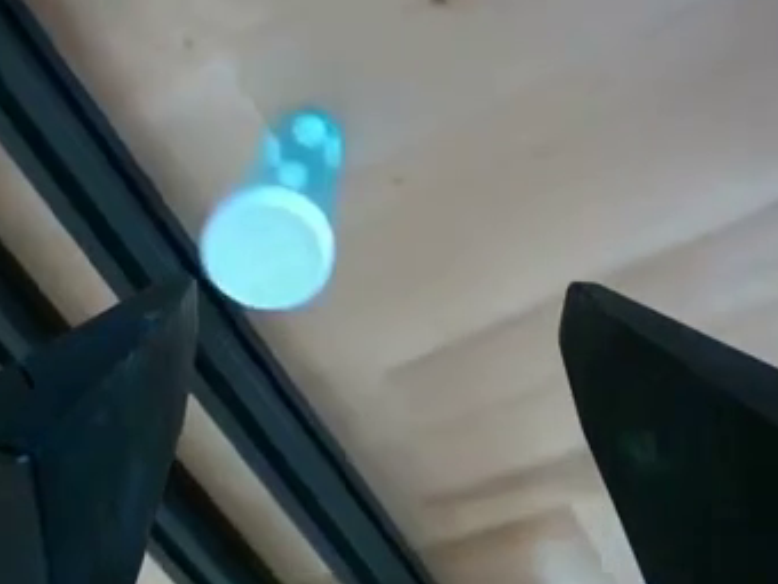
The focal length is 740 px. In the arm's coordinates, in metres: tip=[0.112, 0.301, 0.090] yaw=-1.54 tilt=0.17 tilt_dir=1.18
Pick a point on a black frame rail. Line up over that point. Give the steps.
Black frame rail: at (35, 88)
Where the gripper would land: (409, 157)
Error right in the image ≈ -0.095 m
Error up in the image ≈ 0.021 m
Image right, in the arm's axes = (cos(yaw), sin(yaw)) = (cos(-1.54), sin(-1.54)) = (0.031, -1.000)
Image up, in the arm's axes = (-sin(yaw), cos(yaw)) = (1.000, 0.031)
Move = error right × image right + error up × image up = -0.095 × (0.031, -1.000) + 0.021 × (1.000, 0.031) = (0.018, 0.096) m
New position = tip + move = (0.112, 0.301) + (0.018, 0.096) = (0.130, 0.397) m
Length of the move = √(0.018² + 0.096²) = 0.098 m
Lined up before the move (within 0.02 m)? 0.098 ≥ 0.02, so no
